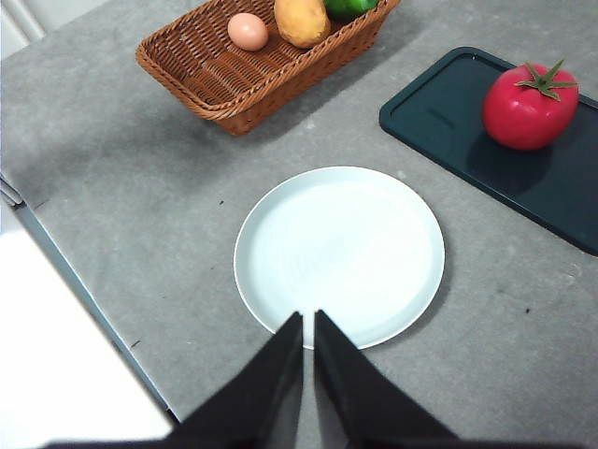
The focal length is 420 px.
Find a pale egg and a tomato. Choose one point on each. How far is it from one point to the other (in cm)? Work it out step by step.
Pale egg: pixel (248, 31), depth ≈ 52.9 cm
Tomato: pixel (527, 106), depth ≈ 37.1 cm
Gap in the image plane ≈ 30.0 cm
Depth gap = 52.9 − 37.1 = 15.8 cm
Straight-line distance = √(gap in the image plane² + depth gap²) = √(30.0² + 15.8²) = 33.9 cm
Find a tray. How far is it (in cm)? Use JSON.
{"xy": [561, 186], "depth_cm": 39.0}
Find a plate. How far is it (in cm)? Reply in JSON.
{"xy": [279, 224], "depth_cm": 41.3}
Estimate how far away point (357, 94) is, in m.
0.504
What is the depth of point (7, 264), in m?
0.440
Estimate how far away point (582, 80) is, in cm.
46.2
